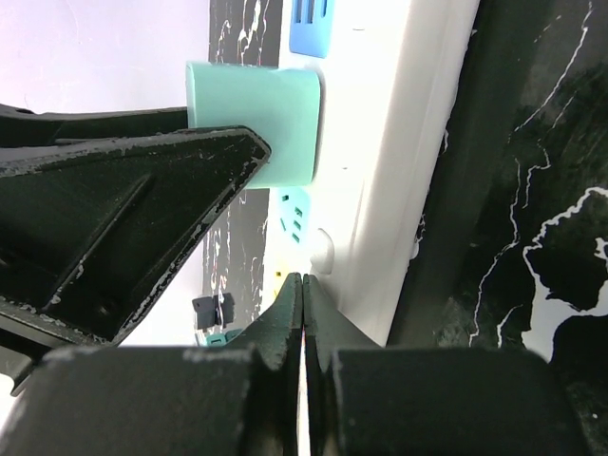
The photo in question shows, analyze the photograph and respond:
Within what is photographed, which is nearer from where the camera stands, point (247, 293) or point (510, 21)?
point (510, 21)

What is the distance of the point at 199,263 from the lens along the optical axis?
64.3 cm

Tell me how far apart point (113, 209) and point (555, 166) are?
12.1cm

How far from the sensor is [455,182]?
120mm

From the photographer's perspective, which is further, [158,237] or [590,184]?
[158,237]

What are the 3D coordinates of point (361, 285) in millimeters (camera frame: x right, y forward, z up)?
(18, 128, -18)

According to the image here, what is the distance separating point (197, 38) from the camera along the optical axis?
0.424 m

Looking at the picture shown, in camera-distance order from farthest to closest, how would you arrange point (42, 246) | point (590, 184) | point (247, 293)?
point (247, 293)
point (42, 246)
point (590, 184)

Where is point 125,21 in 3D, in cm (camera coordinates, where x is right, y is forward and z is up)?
(-19.3, 39.0, 22.3)

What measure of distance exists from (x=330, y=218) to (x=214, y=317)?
421mm

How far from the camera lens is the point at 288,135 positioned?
0.127 metres

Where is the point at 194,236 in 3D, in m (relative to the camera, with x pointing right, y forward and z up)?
(-0.037, 0.122, -0.001)

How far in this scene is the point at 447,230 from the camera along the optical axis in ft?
0.410

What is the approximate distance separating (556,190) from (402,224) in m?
0.046

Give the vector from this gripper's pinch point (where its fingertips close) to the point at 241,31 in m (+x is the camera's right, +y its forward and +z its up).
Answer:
(-0.050, 0.139, 0.176)

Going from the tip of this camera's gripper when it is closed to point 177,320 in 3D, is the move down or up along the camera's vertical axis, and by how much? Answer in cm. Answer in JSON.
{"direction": "down", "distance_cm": 15.1}

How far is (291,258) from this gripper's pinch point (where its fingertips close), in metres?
0.020

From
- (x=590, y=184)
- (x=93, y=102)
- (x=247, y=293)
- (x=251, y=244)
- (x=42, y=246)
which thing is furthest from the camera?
(x=93, y=102)

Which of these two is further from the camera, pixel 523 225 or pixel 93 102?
pixel 93 102

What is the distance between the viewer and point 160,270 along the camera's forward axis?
0.121 meters

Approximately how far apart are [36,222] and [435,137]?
0.392 feet

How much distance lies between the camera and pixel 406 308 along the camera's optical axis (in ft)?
0.489

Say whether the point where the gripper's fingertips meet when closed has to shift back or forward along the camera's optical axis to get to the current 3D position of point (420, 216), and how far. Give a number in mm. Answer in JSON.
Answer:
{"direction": "back", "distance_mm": 22}

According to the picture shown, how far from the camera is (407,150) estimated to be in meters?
0.111

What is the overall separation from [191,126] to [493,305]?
0.363ft

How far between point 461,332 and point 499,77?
80 millimetres

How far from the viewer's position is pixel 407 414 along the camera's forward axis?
0.101 ft
